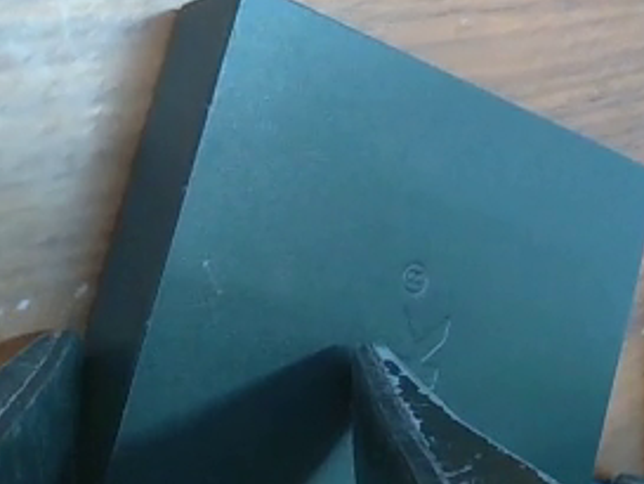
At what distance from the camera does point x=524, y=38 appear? Estimated at 202 millimetres.
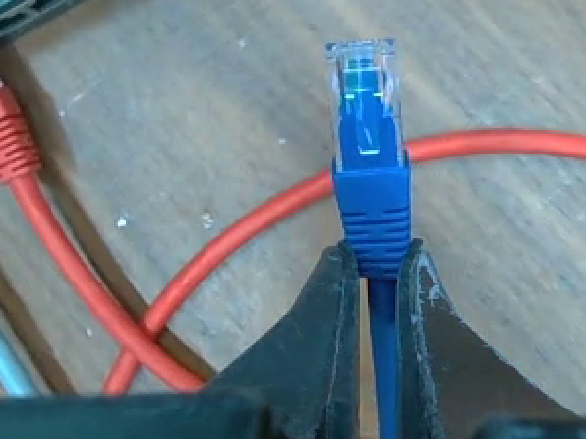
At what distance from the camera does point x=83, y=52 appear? Estimated at 204 millimetres.
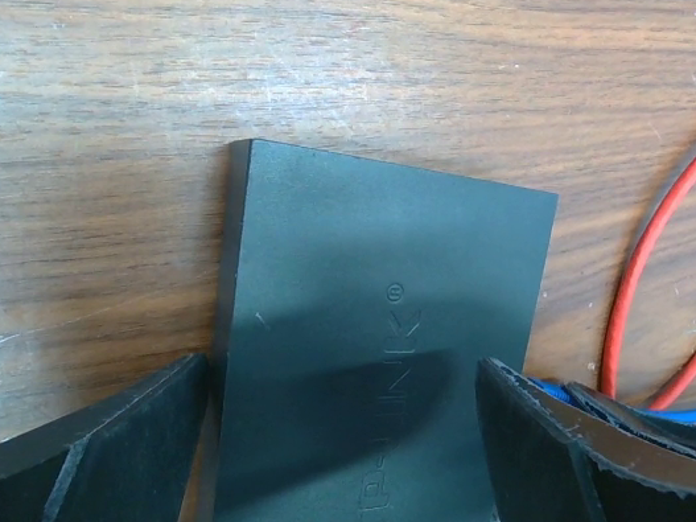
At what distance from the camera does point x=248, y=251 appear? Estimated at 128 millimetres.
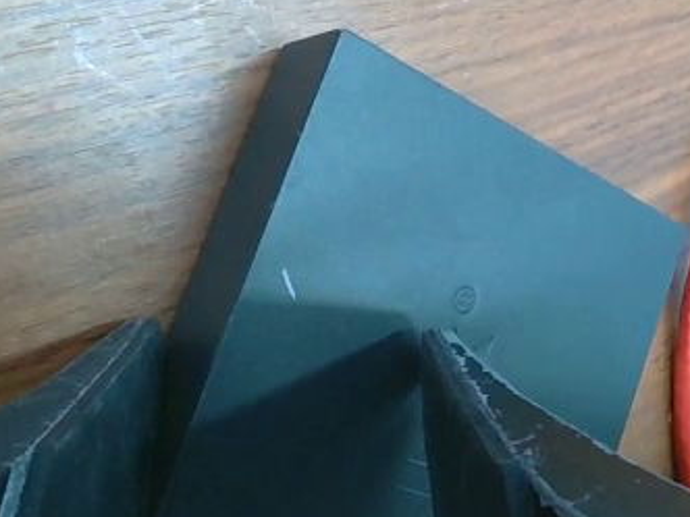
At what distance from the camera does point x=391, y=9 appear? Estimated at 172 millimetres.
